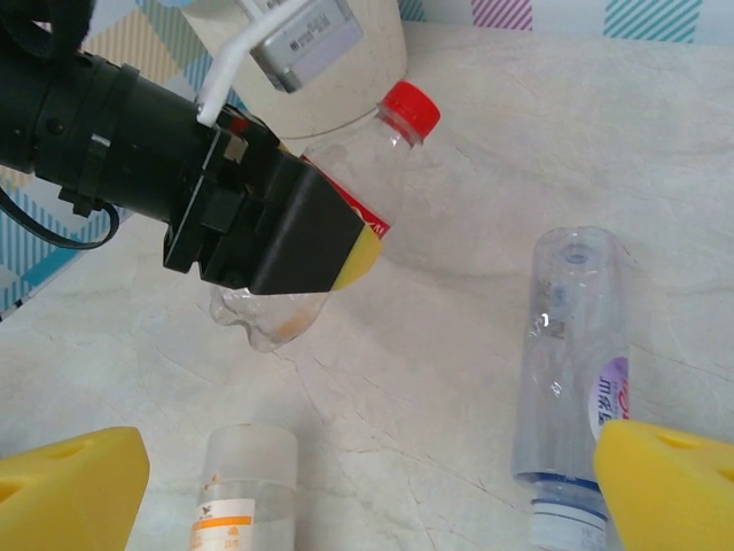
To push the blue cap at [569, 527] off the farther of the photo's left and right edges, which side of it do I poke, right or left?

right

With x increasing to the right across the image, is the x-coordinate of the blue cap at [569, 527] less than that of the orange label at [223, 524]?

no

To measure how far the orange label at [223, 524] is from the gripper, holding the tape's zero end at the gripper, which way would the tape run as seen from the camera, right or left?

left

